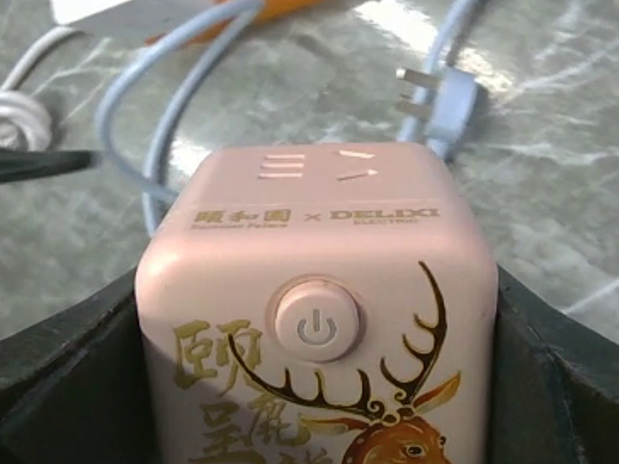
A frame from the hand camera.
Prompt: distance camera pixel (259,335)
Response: 10.3 centimetres

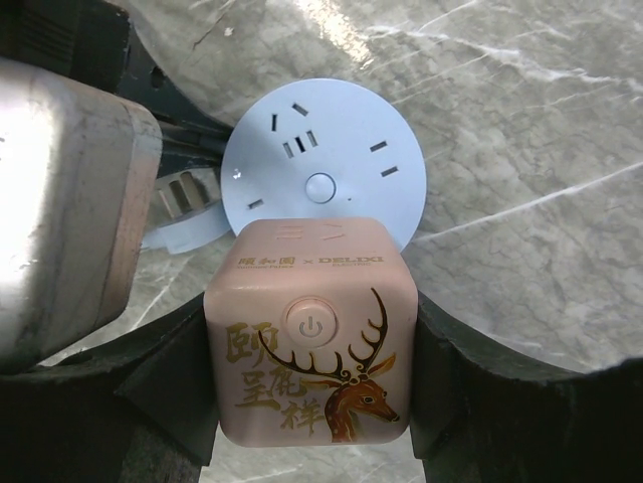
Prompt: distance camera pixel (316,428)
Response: 11.0 centimetres

